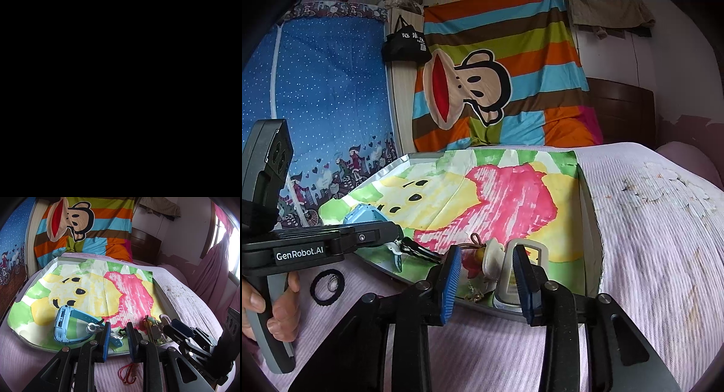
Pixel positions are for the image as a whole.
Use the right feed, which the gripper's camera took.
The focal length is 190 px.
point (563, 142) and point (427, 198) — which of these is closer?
point (427, 198)

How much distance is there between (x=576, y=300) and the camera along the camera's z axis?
0.07 m

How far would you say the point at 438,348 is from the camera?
0.10 metres

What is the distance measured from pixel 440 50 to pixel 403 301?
161.1 centimetres

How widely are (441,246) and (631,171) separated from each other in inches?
12.31

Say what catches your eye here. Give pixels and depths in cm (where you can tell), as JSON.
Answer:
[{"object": "black hair tie", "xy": [327, 283]}, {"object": "tray", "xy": [591, 211], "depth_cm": 17.6}, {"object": "white charm", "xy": [493, 256], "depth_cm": 12.8}]

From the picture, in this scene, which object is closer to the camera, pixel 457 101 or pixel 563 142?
pixel 563 142

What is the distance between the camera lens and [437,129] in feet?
3.86

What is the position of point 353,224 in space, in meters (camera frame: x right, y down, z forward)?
(-0.113, 0.018, 0.130)

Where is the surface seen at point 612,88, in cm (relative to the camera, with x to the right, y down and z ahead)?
(99.0, -88.6, 95.7)

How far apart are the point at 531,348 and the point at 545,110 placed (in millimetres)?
1254

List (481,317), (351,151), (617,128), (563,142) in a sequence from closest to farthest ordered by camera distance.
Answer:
(481,317) < (351,151) < (563,142) < (617,128)

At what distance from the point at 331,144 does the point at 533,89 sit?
1.27m

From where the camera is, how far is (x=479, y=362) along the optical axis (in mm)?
89

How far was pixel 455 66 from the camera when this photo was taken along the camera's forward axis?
1.13 metres

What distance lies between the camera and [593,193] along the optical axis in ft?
0.78

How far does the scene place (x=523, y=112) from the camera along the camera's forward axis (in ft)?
3.58

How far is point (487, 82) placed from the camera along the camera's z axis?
116.9 cm
